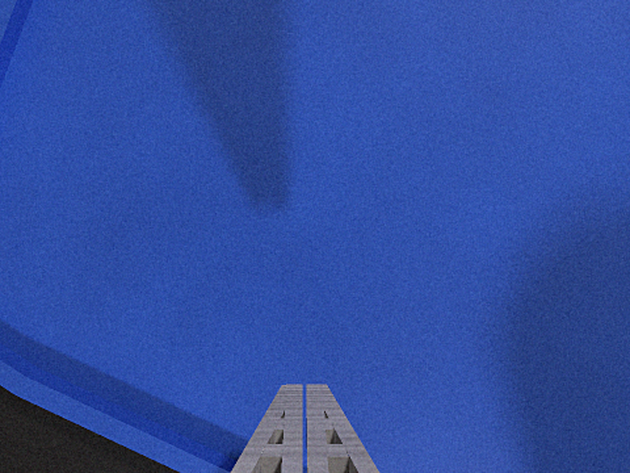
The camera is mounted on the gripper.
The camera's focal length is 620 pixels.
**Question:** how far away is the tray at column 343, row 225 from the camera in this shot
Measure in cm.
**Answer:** ~16.6 centimeters.

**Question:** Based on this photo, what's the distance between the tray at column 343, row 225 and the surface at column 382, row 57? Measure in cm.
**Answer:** ~4.5 centimeters.

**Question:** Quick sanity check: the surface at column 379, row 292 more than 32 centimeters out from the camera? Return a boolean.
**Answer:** False

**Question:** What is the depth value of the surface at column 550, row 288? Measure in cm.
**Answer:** ~16.6 centimeters.

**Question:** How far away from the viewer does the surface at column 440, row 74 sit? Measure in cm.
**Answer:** ~16.1 centimeters.

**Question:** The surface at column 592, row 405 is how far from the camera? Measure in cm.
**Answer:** ~16.9 centimeters.

